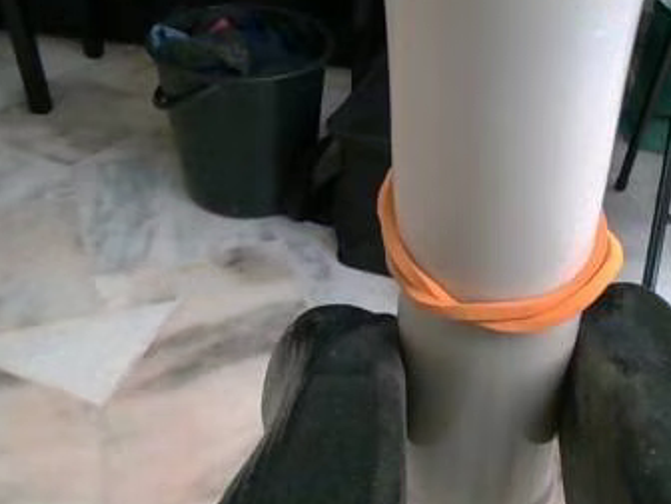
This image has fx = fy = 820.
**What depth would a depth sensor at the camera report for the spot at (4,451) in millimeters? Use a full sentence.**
The camera sees the spot at (4,451) at a depth of 981 millimeters.

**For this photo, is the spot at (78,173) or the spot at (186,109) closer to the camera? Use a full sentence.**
Of the two, the spot at (78,173) and the spot at (186,109), the one nearest the camera is the spot at (186,109).

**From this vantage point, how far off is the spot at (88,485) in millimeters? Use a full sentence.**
In this image, the depth of the spot at (88,485) is roughly 946 millimeters.

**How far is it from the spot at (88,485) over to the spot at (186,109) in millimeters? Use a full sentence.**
The vector from the spot at (88,485) to the spot at (186,109) has a length of 561 millimeters.

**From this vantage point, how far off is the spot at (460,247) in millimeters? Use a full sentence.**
In this image, the depth of the spot at (460,247) is roughly 74 millimeters.

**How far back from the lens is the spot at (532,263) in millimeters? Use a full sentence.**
The z-distance from the camera to the spot at (532,263) is 74 millimeters.

